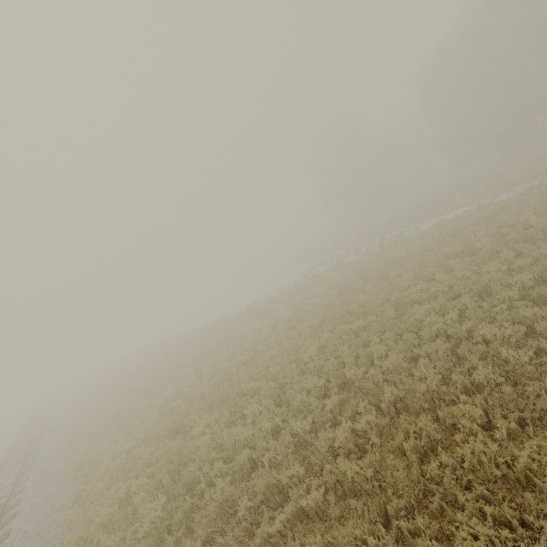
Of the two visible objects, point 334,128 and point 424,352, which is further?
point 334,128

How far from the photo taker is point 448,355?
678 cm

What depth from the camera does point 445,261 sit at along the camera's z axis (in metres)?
12.9

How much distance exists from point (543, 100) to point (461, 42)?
10272 millimetres

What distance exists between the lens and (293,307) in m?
18.6

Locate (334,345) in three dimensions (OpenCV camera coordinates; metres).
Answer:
(2.40, 2.83, 10.73)

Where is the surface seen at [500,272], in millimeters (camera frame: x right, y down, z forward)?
(7299, -41, 8797)

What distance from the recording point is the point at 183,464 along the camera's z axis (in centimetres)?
805

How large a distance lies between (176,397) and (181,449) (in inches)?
184

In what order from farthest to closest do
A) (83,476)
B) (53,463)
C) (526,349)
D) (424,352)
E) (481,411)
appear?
(53,463)
(83,476)
(424,352)
(526,349)
(481,411)

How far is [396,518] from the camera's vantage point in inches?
169

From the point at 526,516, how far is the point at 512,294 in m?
6.10

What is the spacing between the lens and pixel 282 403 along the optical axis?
913 cm

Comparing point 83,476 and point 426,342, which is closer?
point 426,342

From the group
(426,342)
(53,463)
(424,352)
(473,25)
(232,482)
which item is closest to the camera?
(232,482)

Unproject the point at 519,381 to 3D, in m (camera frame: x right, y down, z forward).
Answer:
(4.67, 2.06, 5.20)

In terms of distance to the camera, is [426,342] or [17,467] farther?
[17,467]

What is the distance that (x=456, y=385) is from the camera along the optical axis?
583 cm

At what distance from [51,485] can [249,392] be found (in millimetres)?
8811

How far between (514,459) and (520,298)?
17.8 ft

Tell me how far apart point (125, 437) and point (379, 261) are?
57.8ft
